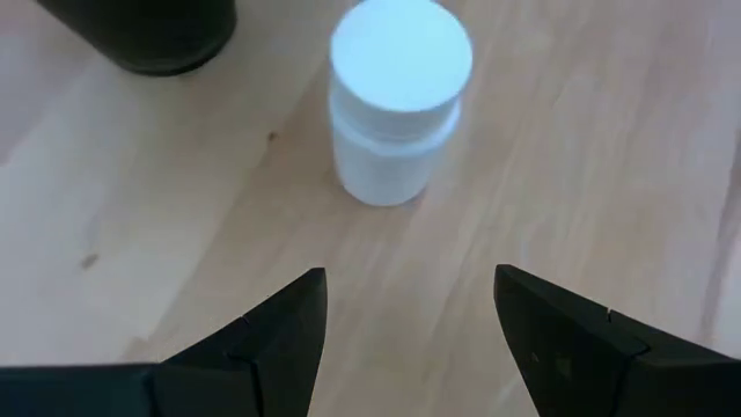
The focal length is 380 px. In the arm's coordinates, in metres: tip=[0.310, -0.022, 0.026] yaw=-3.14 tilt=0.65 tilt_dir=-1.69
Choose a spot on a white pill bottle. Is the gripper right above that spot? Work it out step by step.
White pill bottle: pixel (402, 52)
Going straight down, the gripper lands at: (391, 290)
Offset right in the image ≈ -0.006 m (measured in the arm's xy plane; from this camera angle, the point appears right of the landing spot)
Offset up in the image ≈ 0.049 m
Image right, in the arm's axes = (cos(yaw), sin(yaw)) = (cos(-3.14), sin(-3.14)) = (-1.000, -0.002)
Image up, in the arm's axes = (-sin(yaw), cos(yaw)) = (0.002, -1.000)
Move = offset right × image right + offset up × image up = -0.006 × (-1.000, -0.002) + 0.049 × (0.002, -1.000) = (0.006, -0.049) m
Goal = tip + move = (0.310, -0.022) + (0.006, -0.049) = (0.316, -0.071) m
Distance to move = √(0.006² + (-0.049)²) = 0.049 m
Lined up (within 0.02 m)? 0.049 ≥ 0.02, so no
